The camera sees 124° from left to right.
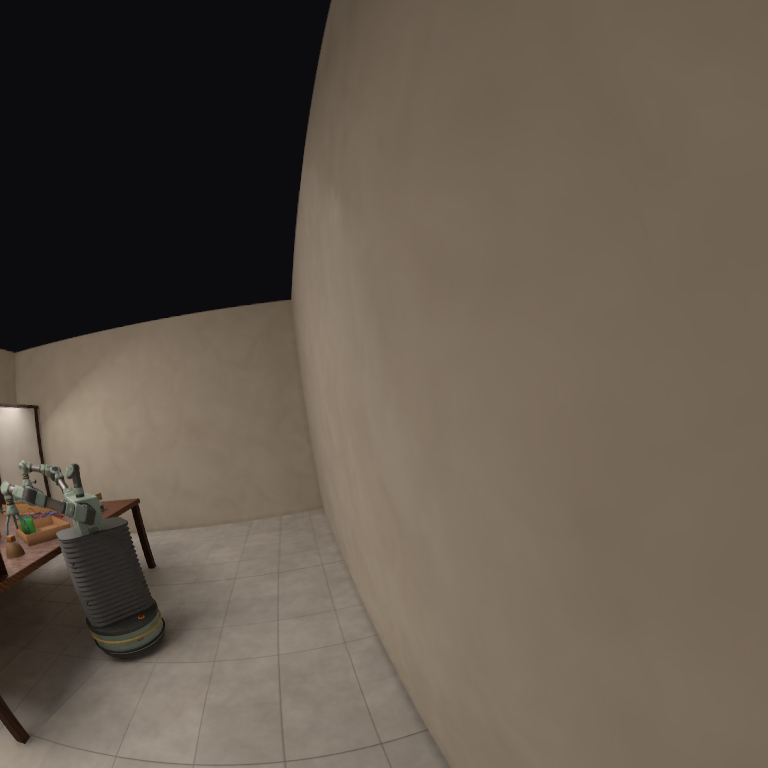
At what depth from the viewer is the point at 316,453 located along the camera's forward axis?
391.1 cm

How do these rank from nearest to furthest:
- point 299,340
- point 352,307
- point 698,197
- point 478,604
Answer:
1. point 698,197
2. point 478,604
3. point 352,307
4. point 299,340

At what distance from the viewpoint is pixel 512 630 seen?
15.59 inches

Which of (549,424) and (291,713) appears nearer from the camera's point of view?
(549,424)

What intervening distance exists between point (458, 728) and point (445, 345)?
100.8 centimetres

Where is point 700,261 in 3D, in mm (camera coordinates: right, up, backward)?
(190, 74, -145)

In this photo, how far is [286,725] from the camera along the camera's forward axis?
1008 mm

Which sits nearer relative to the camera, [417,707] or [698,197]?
[698,197]

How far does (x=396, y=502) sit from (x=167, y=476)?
4.43 meters

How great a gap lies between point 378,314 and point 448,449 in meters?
0.39

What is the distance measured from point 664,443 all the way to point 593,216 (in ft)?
0.58

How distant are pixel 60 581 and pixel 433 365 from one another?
422.0 cm

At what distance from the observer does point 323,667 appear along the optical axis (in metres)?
1.45

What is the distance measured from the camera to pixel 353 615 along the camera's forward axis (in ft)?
6.45

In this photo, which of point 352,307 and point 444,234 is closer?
point 444,234

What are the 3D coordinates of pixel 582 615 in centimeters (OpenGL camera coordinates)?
(20.1, -23.5, -26.8)

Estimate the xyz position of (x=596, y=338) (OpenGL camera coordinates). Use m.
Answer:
(0.167, 0.036, -0.245)

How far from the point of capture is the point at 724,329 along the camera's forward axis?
0.453 ft

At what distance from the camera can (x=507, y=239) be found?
329 mm

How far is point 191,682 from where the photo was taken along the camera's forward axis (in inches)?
48.59

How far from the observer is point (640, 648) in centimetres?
19.0

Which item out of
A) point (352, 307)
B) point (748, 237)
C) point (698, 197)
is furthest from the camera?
point (352, 307)

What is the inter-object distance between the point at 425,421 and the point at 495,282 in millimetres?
319
